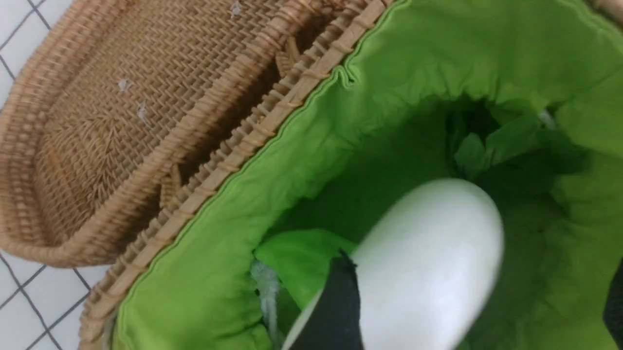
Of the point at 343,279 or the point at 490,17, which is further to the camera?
the point at 490,17

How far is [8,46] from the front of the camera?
39.2 centimetres

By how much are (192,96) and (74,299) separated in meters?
0.183

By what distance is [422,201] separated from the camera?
190mm

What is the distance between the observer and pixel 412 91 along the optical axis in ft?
0.747

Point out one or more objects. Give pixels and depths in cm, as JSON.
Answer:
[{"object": "white radish", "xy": [428, 262], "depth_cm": 17.2}, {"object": "basket lid", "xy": [112, 127], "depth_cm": 33.4}]

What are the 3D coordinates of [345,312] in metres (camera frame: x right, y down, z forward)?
(0.006, 0.026, 0.085)

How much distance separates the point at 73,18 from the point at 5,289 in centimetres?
22.7

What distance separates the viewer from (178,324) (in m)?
0.219

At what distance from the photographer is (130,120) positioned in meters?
0.328

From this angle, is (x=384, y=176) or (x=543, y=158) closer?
(x=543, y=158)

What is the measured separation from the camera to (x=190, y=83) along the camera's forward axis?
31.9 cm

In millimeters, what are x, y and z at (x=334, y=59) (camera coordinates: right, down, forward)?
(8, -50, 180)

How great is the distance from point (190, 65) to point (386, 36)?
0.186m

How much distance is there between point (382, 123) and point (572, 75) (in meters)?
0.092

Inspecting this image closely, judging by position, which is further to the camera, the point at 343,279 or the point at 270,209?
the point at 270,209

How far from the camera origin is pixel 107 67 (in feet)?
1.143

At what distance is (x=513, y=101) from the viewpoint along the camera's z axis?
0.219 metres
